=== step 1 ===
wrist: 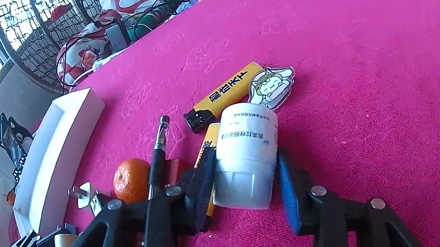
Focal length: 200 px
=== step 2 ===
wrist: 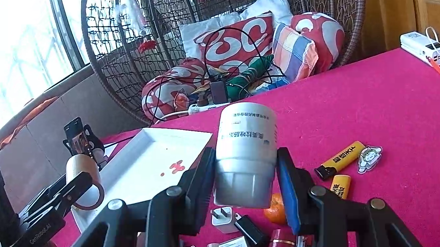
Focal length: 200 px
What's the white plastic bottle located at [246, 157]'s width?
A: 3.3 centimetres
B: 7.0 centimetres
A: 3.3 centimetres
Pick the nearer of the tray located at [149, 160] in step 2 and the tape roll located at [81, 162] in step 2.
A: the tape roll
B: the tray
A: the tape roll
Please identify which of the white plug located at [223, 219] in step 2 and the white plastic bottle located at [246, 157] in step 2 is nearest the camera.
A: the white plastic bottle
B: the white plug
A: the white plastic bottle
